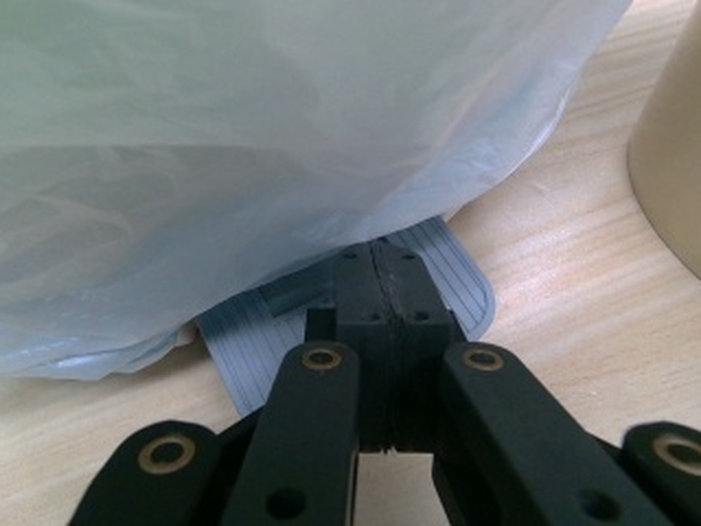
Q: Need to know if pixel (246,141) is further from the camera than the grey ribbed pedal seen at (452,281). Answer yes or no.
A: no
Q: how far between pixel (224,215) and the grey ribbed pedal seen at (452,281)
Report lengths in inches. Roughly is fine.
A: 3 in
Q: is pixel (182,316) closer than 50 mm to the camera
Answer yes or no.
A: no
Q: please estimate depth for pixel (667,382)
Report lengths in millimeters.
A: 121 mm
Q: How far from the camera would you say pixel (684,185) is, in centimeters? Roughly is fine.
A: 14 cm
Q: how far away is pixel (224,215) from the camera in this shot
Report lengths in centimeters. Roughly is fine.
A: 8 cm
